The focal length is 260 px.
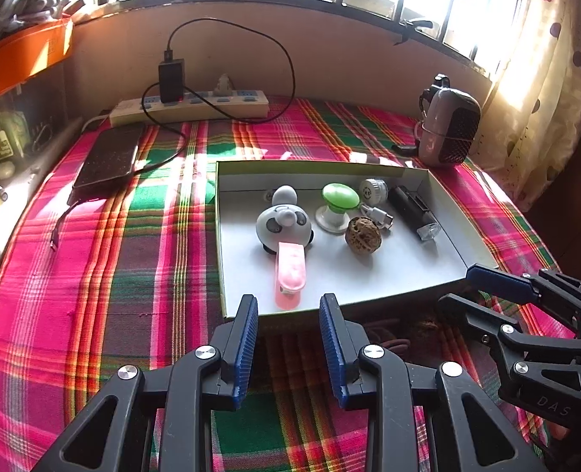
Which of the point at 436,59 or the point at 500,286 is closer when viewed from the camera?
the point at 500,286

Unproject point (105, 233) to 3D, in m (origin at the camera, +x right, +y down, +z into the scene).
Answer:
(-0.163, -0.002, 0.189)

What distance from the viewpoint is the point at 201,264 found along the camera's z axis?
7.44 inches

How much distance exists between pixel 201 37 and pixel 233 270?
16.89 inches

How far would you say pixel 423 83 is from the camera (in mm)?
496

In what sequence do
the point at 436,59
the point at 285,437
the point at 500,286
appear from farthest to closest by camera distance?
the point at 436,59 > the point at 500,286 > the point at 285,437

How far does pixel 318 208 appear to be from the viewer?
0.24 m

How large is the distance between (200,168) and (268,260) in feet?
0.46

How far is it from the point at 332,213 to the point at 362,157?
14.7 cm

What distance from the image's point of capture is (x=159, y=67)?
292 mm

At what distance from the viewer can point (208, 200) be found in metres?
0.23

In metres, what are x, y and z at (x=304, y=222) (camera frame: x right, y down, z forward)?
(0.011, -0.011, 0.207)

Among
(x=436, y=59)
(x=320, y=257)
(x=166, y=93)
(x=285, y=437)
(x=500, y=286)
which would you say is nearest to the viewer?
(x=285, y=437)

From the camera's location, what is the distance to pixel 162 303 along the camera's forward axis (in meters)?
0.16

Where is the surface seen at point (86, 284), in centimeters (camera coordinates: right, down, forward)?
(-15.6, 3.7, 15.3)

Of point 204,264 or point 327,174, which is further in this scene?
point 327,174

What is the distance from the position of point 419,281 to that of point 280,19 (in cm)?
47.6

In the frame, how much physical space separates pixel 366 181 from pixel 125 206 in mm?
238

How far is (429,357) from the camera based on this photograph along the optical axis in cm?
16.1

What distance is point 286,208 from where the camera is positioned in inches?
8.06

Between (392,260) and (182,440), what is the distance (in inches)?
8.34

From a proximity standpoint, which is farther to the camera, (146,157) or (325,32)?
(325,32)

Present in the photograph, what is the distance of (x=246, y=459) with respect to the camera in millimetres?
105
